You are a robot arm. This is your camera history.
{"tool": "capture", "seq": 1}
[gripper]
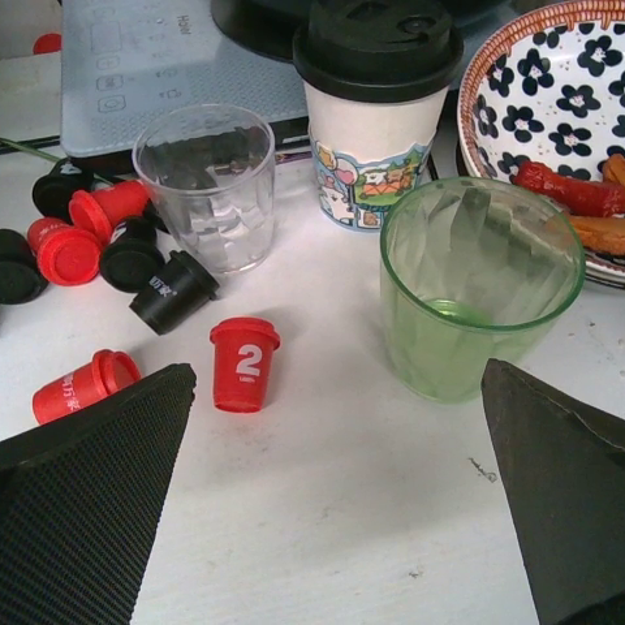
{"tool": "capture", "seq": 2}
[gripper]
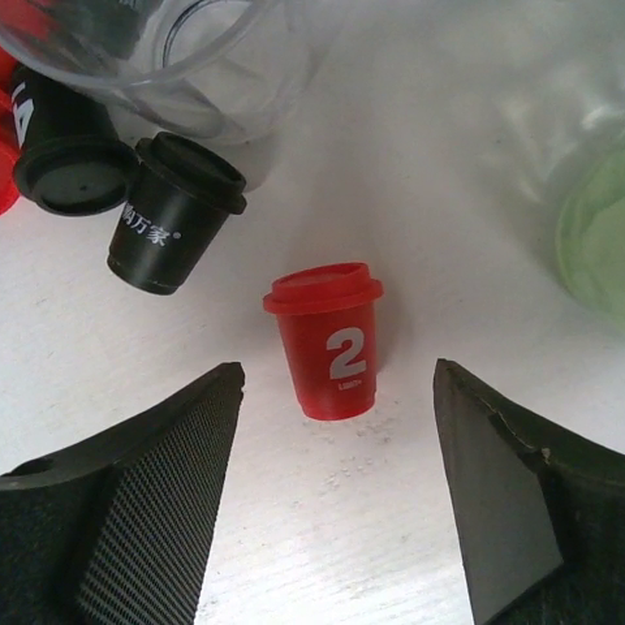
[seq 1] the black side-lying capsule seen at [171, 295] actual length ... 4 cm
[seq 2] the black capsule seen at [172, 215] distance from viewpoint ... 15 cm
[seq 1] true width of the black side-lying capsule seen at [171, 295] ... 3 cm
